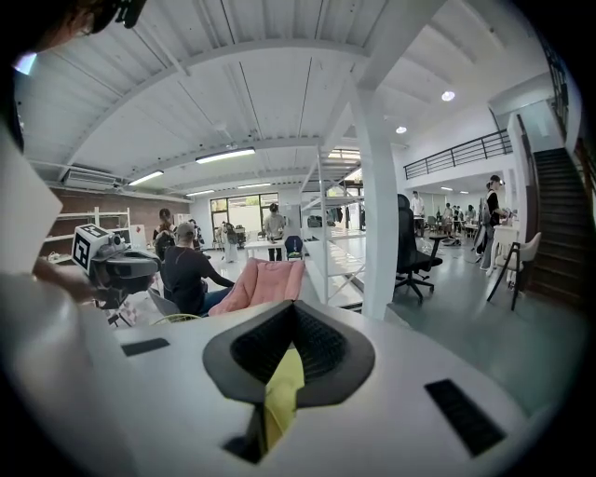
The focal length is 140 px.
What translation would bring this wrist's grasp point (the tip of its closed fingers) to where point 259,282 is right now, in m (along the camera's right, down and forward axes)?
(-0.341, 0.447, 1.241)

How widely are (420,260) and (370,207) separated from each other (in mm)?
793

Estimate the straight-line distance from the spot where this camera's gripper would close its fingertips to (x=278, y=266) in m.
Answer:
1.266

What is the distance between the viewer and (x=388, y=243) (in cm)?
118.1

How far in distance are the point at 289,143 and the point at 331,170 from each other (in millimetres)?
1352

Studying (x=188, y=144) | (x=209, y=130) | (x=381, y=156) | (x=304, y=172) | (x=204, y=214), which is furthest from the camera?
(x=204, y=214)

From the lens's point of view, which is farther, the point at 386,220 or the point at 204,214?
the point at 204,214

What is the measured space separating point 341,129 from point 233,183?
377.4 cm

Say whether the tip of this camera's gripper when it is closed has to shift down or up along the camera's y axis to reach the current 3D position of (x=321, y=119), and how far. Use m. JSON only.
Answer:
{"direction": "up", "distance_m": 1.941}

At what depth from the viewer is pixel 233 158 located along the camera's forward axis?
3175 mm

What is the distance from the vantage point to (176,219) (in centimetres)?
436.5

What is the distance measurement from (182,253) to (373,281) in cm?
183.1

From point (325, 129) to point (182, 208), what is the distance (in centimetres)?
570.9

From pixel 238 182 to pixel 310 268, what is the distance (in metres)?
3.582

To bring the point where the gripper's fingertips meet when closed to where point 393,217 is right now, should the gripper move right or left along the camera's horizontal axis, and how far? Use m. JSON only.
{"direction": "right", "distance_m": 0.935}

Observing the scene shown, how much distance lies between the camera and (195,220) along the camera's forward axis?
4.795 m

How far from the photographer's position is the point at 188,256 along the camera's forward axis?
1087 millimetres

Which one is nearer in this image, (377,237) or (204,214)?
(377,237)

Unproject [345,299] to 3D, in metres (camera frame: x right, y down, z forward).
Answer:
(0.670, 0.862, 1.663)

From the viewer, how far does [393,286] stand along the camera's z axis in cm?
123.5

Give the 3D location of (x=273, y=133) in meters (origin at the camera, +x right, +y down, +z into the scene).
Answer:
(-0.392, -1.877, 2.335)

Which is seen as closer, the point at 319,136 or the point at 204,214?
the point at 319,136

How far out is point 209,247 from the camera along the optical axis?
16.192 ft

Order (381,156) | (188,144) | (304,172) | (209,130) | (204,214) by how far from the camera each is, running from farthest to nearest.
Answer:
(204,214) > (304,172) > (188,144) > (209,130) > (381,156)

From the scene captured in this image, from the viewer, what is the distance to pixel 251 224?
4749 mm

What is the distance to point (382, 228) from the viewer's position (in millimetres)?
1164

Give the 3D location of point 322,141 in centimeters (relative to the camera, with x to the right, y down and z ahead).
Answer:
(57.9, -185.7, 253.3)
